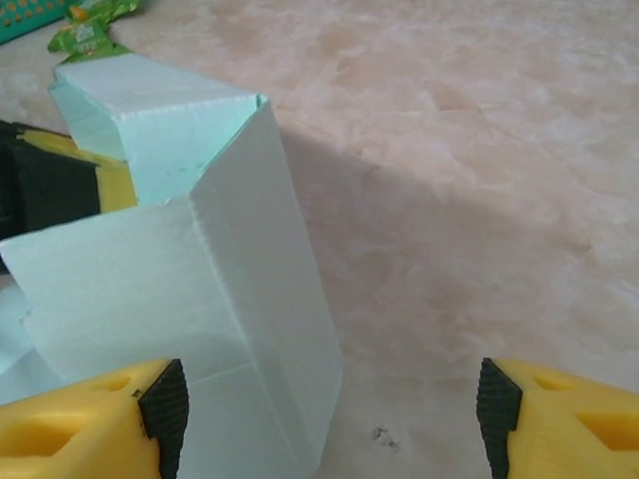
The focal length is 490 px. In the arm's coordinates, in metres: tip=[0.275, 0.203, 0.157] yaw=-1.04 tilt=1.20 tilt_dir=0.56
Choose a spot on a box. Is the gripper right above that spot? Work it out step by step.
Box: at (180, 280)
Where the gripper would land: below the image
Offset right in the image ~ -0.031 m
Offset up in the image ~ 0.020 m
Image right, in the arm's axes = (cos(yaw), sin(yaw)) = (cos(-1.04), sin(-1.04)) = (0.506, -0.862)
Image up, in the arm's axes = (-sin(yaw), cos(yaw)) = (0.862, 0.506)
Move = offset right * image right + offset up * image up = -0.031 * (0.506, -0.862) + 0.020 * (0.862, 0.506) = (0.002, 0.037) m
New position = tip + move = (0.275, 0.203) + (0.002, 0.037) = (0.277, 0.240) m
Length of the move = sqrt(0.002**2 + 0.037**2) = 0.037 m
Lined up (within 0.02 m)? 0.037 >= 0.02, so no
